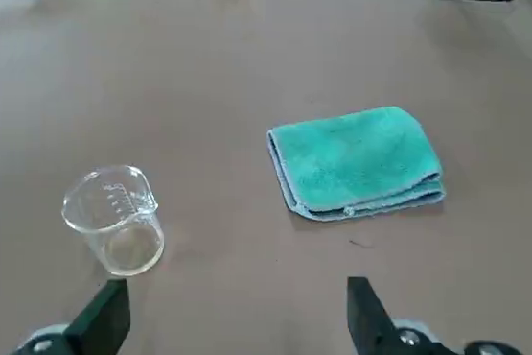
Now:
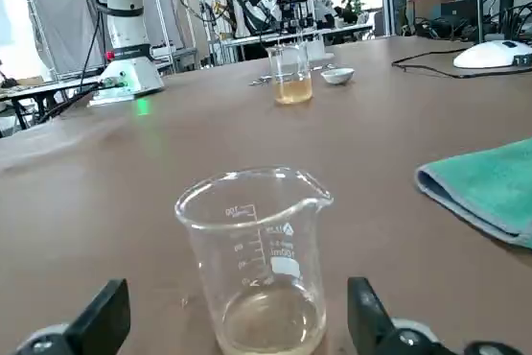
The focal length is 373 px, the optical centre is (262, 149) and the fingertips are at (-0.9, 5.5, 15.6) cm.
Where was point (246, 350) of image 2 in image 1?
[120, 266]
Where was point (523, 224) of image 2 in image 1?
[308, 195]
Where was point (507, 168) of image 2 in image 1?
[327, 142]
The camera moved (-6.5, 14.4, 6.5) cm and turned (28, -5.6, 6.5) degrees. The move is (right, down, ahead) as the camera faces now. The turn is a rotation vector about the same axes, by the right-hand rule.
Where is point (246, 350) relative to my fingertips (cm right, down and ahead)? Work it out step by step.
In image 1: (120, 266)
Lens distortion: small
Without the rotation = (120, 266) rotated by (-28, 5.6, -6.5) degrees = (149, 538)
Parallax in y = 538 - 350 = 188 px
Pixels from centre = 538 - 149 = 389 px
Depth = (focal length * move down - pixels from centre * move ahead) / parallax = (373 * 14.4 - 389 * 6.5) / 188 = (5371.2 - 2528.5) / 188 = 2842.7 / 188 = 15.1 cm
Right of the camera = (x - centre x) * depth / focal length = (246 - 262) * 15.1 / 373 = -0.6 cm
Down from the camera = (y - centre y) * depth / focal length = (350 - 149) * 15.1 / 373 = 8.1 cm
From the fingertips = (right, down, depth) - fingertips = (-0.6, 8.1, 15.1) - (-0.9, 5.5, 15.6) = (0.3, 2.6, -0.5) cm
If I closed now, would that point be between the fingertips? no
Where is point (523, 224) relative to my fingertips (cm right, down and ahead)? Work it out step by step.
In image 1: (308, 195)
Lens distortion: small
Without the rotation = (308, 195) rotated by (-28, 5.6, -6.5) degrees = (378, 404)
Parallax in y = 404 - 224 = 180 px
Pixels from centre = 404 - 149 = 255 px
Depth = (focal length * move down - pixels from centre * move ahead) / parallax = (373 * 14.4 - 255 * 6.5) / 180 = (5371.2 - 1657.5) / 180 = 3713.7 / 180 = 20.6 cm
Right of the camera ≈ 14.6 cm
Down from the camera ≈ 4.2 cm
From the fingertips = (right, down, depth) - fingertips = (14.6, 4.2, 20.6) - (-0.9, 5.5, 15.6) = (15.5, -1.3, 5.0) cm
If I closed now, would that point be between the fingertips? no
